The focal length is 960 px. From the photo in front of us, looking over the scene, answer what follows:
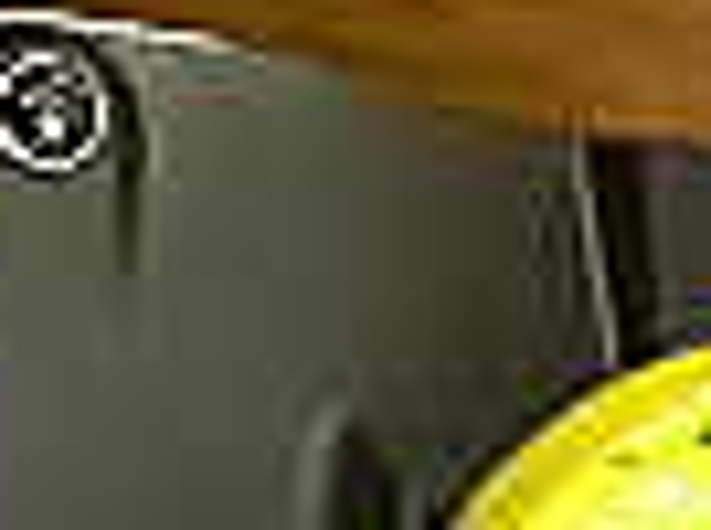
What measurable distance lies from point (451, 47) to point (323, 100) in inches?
14.26

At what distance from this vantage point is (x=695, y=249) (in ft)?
2.104

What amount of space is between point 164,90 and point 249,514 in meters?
0.217

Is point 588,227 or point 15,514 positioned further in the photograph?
point 588,227

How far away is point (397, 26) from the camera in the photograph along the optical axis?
83.5cm

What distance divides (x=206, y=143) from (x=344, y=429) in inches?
6.36

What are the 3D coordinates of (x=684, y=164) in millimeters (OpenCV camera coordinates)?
(206, -62, 657)

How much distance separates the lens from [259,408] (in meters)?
0.458

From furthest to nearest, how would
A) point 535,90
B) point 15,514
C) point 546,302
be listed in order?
point 535,90 → point 546,302 → point 15,514

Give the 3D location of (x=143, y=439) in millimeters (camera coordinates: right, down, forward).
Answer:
(-97, 80, 429)

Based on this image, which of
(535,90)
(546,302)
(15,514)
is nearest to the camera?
(15,514)

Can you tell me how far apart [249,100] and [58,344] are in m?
0.169

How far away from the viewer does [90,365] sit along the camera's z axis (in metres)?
0.431

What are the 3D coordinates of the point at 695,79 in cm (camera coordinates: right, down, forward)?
(32.3, -17.7, 100.7)

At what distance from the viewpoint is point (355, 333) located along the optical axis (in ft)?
1.623

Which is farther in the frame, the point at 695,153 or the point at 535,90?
the point at 535,90

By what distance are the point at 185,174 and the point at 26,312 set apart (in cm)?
10.9

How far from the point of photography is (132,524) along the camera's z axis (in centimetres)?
41.4

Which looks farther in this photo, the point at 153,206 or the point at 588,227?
the point at 588,227

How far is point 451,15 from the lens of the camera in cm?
88.3

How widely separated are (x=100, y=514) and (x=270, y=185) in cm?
19.1

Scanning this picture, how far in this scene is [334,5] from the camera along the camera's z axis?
0.784 metres

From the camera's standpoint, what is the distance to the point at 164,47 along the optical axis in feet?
1.633
